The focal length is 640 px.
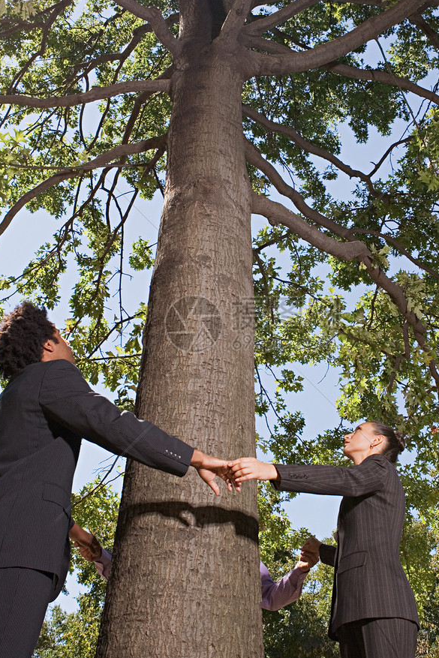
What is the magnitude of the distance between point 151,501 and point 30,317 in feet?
3.10

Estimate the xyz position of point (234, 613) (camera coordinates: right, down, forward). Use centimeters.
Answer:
(5, 101, 230)

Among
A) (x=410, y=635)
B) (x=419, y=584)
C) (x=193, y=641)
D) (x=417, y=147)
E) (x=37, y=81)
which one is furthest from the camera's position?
(x=37, y=81)

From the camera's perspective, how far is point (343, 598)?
2.78 m

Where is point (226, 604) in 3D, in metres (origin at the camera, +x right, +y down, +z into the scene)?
(0.03, 0.98, 2.29)

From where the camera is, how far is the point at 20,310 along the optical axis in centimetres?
279

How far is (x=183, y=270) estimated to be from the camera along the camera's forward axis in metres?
3.27

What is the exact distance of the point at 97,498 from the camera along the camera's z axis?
23.4ft

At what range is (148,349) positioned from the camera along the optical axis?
3.13 metres

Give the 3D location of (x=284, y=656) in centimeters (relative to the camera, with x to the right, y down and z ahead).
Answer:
(191, 965, 1893)

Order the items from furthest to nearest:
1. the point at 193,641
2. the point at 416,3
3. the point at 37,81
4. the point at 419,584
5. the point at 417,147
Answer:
the point at 37,81 > the point at 419,584 > the point at 417,147 > the point at 416,3 > the point at 193,641

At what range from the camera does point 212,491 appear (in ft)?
8.22

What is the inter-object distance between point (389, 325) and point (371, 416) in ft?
3.81

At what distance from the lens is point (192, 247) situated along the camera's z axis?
3.35 metres

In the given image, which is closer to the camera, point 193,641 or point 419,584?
point 193,641

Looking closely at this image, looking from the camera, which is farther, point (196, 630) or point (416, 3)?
point (416, 3)

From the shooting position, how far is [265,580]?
144 inches

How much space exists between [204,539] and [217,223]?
5.67 ft

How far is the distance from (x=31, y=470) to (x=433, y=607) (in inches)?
1109

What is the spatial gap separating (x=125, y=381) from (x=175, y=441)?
5354 mm

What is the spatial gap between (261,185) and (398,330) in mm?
3557

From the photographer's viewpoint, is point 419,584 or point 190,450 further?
point 419,584

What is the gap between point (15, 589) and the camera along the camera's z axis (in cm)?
204
